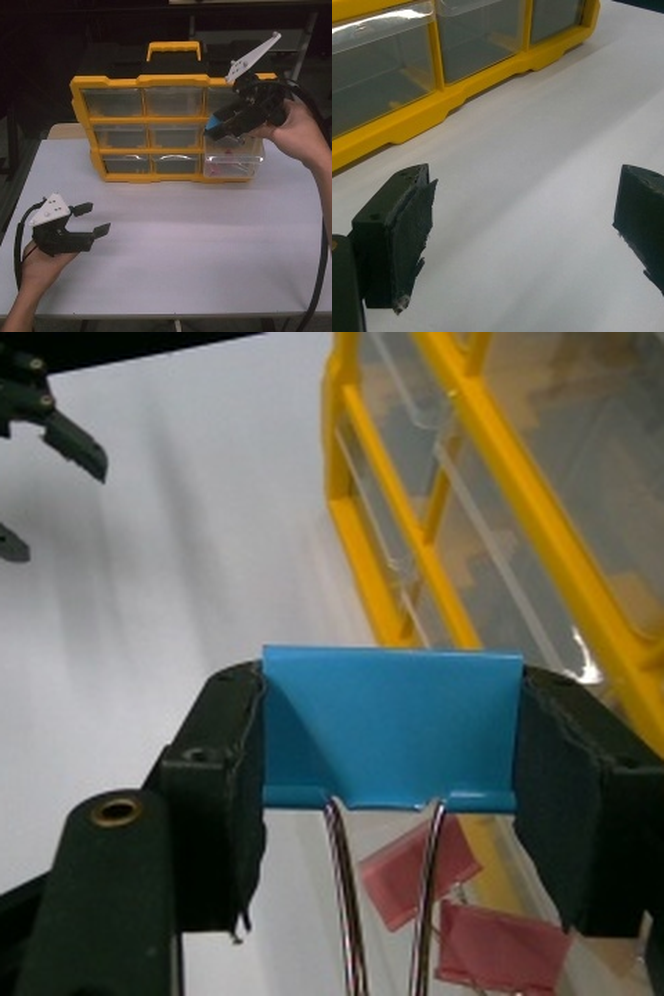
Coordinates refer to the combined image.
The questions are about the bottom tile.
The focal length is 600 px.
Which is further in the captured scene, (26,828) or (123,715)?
(123,715)

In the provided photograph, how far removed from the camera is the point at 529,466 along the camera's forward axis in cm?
19.8

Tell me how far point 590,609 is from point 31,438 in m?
0.480

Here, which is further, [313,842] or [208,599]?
[208,599]

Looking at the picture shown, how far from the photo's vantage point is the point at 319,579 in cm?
43.4

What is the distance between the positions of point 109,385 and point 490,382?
42.5cm

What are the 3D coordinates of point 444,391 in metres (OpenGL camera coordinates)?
(0.043, 0.106, -0.232)

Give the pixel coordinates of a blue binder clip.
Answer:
[386, 728]

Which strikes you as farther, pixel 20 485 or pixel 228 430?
pixel 228 430

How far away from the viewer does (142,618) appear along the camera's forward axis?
0.417 m

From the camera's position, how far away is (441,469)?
25.5cm

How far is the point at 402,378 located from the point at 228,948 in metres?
0.295

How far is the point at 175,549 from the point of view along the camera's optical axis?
1.457 ft

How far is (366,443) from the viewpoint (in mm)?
339

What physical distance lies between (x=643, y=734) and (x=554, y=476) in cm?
8.2

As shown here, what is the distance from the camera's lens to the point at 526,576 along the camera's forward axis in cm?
20.1

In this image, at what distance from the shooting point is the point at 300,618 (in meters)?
0.419

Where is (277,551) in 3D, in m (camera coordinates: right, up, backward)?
(-0.040, 0.083, -0.445)
